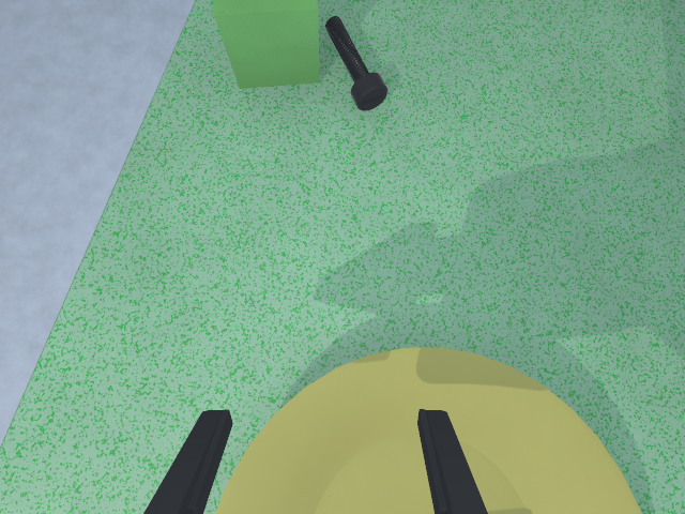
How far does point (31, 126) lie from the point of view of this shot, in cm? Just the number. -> 101.4
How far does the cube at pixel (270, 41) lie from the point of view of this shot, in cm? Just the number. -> 16.7
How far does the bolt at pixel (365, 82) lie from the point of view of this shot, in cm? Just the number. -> 17.9
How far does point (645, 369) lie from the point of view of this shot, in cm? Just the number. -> 17.2
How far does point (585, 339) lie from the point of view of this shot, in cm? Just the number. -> 17.4
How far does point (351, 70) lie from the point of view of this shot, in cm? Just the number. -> 18.9
